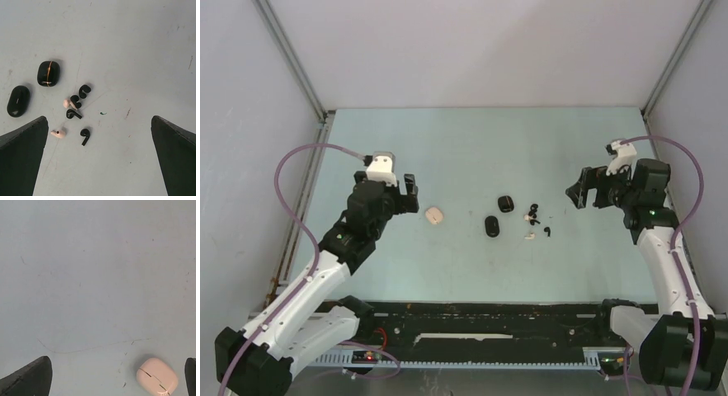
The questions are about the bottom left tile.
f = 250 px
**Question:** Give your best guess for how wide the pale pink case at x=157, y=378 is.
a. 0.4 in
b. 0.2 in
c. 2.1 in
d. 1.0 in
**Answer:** c

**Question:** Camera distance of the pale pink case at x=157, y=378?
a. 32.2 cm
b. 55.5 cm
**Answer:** a

